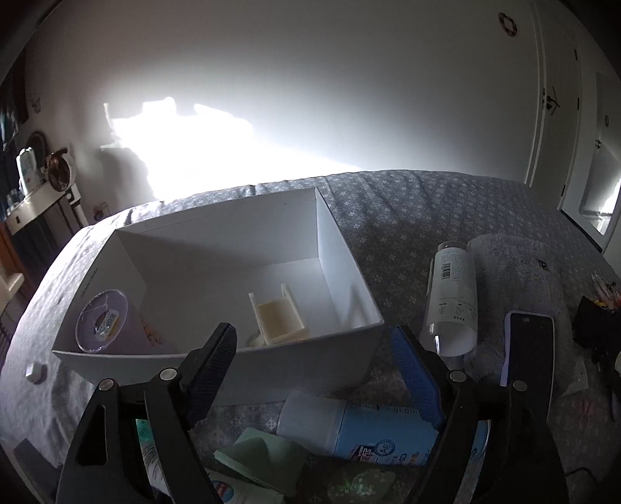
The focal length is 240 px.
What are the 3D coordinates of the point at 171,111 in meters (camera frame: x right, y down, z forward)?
(-0.680, -0.738, 0.849)

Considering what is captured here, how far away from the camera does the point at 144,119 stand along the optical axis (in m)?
0.836

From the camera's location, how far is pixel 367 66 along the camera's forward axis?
2.634 feet

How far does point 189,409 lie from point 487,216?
1.891 feet

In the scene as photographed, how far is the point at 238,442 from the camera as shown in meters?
0.132

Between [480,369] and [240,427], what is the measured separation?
253mm

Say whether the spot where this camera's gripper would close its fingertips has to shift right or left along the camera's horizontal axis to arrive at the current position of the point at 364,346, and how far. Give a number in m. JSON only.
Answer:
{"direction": "right", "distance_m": 0.035}

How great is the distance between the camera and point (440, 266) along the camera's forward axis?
25.7cm

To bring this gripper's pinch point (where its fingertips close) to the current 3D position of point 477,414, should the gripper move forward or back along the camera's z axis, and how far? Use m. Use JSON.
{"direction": "back", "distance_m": 0.080}

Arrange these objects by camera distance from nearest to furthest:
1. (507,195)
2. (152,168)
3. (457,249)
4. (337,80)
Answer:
(457,249)
(507,195)
(337,80)
(152,168)

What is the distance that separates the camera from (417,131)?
1.014 meters

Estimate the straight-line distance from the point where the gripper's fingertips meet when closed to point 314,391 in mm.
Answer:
104

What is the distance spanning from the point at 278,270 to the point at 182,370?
28.4 centimetres

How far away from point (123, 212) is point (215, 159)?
0.622 m

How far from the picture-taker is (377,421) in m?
0.144

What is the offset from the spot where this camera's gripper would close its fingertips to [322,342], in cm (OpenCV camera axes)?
(0.6, 1.1, 0.8)

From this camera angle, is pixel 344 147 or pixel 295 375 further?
pixel 344 147

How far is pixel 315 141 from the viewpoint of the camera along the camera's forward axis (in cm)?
104.6

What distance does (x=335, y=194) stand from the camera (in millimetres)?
504

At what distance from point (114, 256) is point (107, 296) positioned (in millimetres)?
131

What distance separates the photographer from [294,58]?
0.768 metres

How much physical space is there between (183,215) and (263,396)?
251mm

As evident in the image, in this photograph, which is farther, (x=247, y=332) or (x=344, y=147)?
(x=344, y=147)

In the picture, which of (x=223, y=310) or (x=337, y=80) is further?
(x=337, y=80)

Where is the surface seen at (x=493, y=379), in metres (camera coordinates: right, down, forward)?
(0.194, 0.124, 0.177)

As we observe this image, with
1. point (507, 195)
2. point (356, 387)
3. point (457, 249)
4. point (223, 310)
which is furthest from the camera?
point (507, 195)

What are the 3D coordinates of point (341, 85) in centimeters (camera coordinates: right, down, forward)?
(13.8, -80.6, 87.0)
